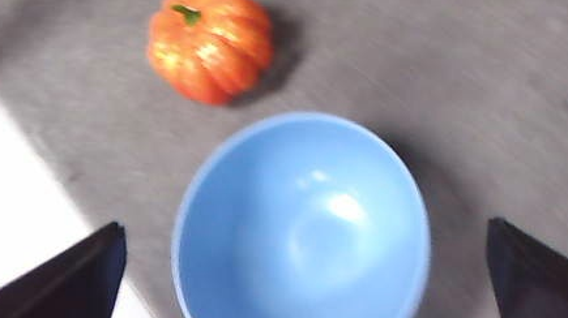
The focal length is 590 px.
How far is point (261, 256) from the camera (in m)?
0.350
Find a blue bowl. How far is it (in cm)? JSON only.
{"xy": [302, 240], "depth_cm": 35.2}
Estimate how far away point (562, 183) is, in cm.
32.6
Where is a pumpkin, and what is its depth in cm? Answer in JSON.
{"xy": [209, 44], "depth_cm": 37.7}
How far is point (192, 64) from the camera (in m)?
0.380
